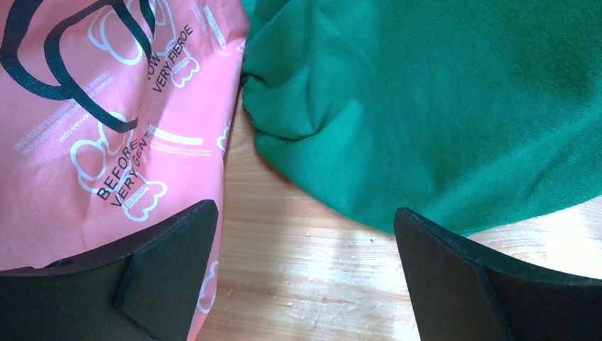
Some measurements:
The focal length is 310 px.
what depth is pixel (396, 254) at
20.3 centimetres
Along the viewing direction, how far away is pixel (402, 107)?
16.5 centimetres
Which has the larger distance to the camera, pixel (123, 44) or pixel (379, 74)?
Pixel (379, 74)
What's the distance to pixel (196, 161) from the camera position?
20.1 centimetres
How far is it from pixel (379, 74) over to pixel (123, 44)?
13.0 centimetres
